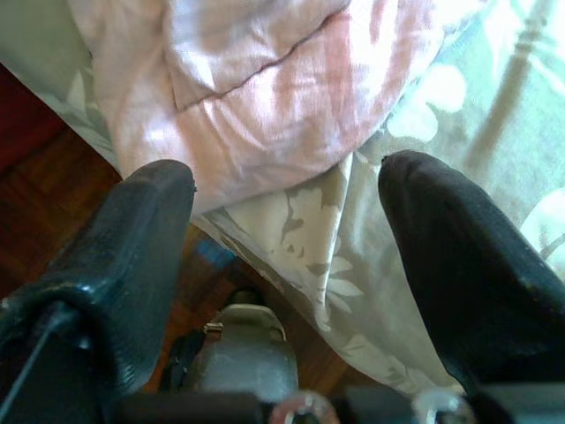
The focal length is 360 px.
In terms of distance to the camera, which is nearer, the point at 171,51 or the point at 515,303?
the point at 515,303

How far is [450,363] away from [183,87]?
129mm

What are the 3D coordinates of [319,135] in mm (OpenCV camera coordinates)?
(17, -30, 144)

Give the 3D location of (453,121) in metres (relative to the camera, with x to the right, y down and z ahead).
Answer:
(0.080, -0.040, 0.160)

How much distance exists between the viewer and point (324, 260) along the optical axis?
0.596ft

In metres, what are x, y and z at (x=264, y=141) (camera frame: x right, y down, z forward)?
(-0.006, -0.027, 0.145)

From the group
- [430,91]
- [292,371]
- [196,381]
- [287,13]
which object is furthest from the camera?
[292,371]

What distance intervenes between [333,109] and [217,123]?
0.05 m

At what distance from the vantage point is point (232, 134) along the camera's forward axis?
145mm

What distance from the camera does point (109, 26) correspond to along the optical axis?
0.14 meters

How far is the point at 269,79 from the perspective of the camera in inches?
5.39

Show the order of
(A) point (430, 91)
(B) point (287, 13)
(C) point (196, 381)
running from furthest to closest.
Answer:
1. (C) point (196, 381)
2. (A) point (430, 91)
3. (B) point (287, 13)

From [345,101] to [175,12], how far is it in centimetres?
7.1

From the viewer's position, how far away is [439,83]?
15.8cm

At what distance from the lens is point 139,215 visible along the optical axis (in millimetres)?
65

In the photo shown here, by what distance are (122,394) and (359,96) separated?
4.89 inches

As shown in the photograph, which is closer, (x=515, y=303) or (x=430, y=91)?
(x=515, y=303)

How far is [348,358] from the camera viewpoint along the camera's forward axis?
0.801 ft

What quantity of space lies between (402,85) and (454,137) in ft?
0.13

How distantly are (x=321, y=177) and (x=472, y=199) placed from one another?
0.10m

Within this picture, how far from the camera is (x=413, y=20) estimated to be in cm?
13.8

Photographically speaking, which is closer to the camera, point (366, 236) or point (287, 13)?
point (287, 13)

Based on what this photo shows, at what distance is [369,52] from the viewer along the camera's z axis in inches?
5.35
